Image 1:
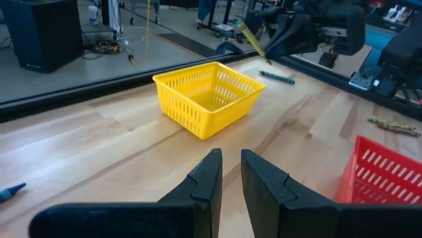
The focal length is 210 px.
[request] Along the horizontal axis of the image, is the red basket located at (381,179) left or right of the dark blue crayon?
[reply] right
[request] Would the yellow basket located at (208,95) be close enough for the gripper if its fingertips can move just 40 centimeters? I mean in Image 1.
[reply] yes
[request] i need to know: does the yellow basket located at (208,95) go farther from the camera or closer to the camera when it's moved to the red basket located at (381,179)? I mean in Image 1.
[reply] closer
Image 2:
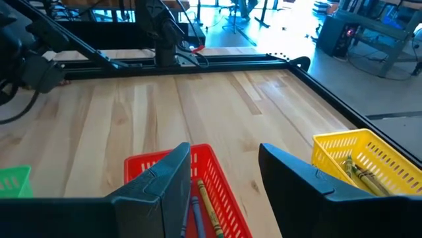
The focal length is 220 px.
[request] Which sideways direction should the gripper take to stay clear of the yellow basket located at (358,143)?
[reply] left
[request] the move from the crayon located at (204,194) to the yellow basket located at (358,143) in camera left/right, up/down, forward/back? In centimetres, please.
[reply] 25.3 centimeters right, 6.1 centimeters up and 6.4 centimeters forward
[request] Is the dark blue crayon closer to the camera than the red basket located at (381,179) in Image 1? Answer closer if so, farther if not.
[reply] closer
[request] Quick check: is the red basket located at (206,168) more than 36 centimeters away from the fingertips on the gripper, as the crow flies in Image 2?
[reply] no
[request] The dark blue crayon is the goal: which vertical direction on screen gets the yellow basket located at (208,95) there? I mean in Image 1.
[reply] down
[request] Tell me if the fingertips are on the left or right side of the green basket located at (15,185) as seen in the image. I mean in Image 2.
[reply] right
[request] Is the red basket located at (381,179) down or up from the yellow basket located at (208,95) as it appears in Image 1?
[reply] down
